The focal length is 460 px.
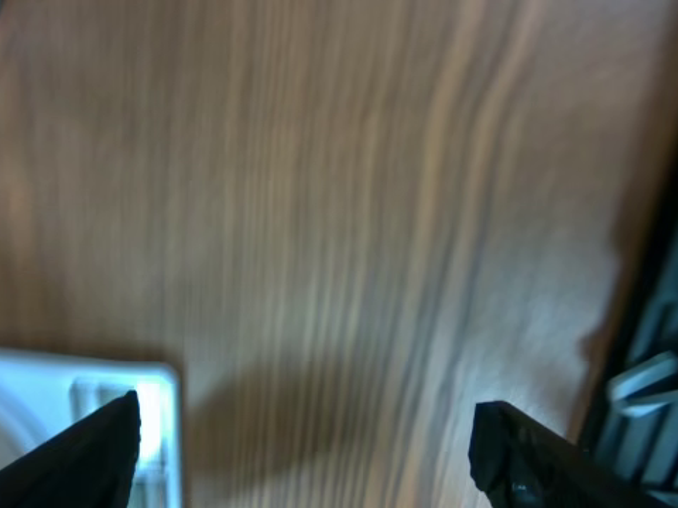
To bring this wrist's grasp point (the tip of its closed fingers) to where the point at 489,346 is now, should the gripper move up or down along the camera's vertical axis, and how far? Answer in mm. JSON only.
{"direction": "down", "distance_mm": 21}

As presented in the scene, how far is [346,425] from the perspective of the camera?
0.30 metres

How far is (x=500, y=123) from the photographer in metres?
0.24

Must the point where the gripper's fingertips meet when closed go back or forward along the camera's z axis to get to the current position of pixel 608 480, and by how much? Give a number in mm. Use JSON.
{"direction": "back", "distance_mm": 31}

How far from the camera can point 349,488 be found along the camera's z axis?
12.59 inches

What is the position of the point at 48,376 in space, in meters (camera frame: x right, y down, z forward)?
(-0.177, 0.075, 0.268)

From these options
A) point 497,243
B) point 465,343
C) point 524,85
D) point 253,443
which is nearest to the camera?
point 524,85

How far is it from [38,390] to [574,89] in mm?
348

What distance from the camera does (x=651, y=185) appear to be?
251 millimetres

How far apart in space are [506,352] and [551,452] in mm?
225

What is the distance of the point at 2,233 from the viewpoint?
0.862 ft

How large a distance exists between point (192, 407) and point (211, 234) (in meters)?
0.12

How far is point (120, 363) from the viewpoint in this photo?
0.951 feet

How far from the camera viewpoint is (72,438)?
0.07 meters

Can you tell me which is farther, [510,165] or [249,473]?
[249,473]

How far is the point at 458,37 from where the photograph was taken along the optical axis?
22.8cm

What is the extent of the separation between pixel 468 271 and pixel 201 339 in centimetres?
16.7

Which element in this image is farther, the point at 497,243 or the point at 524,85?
the point at 497,243

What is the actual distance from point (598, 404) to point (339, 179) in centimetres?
20.9

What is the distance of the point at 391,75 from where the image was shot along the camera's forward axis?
9.21 inches

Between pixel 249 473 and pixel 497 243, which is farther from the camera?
pixel 249 473

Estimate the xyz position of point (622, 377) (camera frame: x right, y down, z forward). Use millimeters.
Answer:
(159, 69, 265)

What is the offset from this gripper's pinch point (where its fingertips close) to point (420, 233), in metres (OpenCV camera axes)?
(0.051, -0.046, 0.165)

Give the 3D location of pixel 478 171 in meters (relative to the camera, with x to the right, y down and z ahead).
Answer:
(0.074, -0.044, 0.249)

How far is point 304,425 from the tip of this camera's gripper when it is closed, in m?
0.22

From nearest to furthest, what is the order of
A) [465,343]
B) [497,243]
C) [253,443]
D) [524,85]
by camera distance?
1. [524,85]
2. [497,243]
3. [465,343]
4. [253,443]

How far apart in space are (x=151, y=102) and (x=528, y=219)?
21.4 cm
